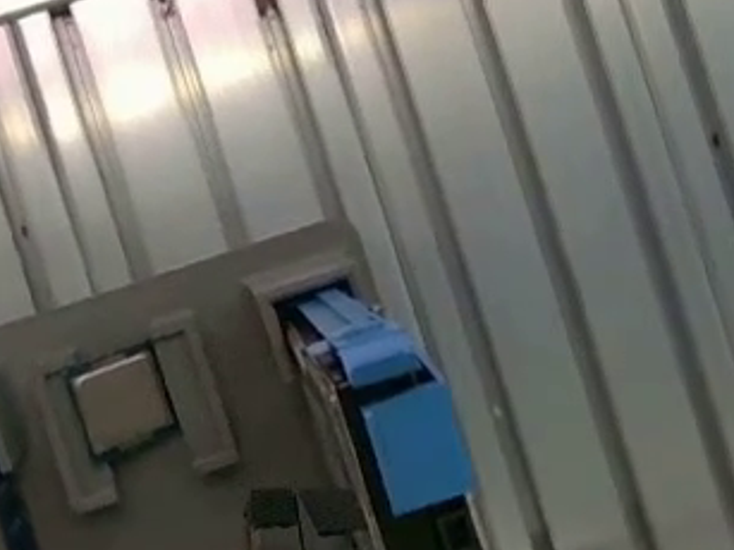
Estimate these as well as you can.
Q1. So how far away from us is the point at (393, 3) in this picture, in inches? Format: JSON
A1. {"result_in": 14.9}

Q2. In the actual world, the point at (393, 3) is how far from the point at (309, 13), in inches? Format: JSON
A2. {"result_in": 1.3}

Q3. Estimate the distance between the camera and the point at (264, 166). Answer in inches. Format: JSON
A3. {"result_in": 14.8}

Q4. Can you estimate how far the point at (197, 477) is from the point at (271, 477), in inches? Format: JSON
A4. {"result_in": 1.1}

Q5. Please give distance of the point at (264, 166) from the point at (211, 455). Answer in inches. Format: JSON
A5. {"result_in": 4.4}

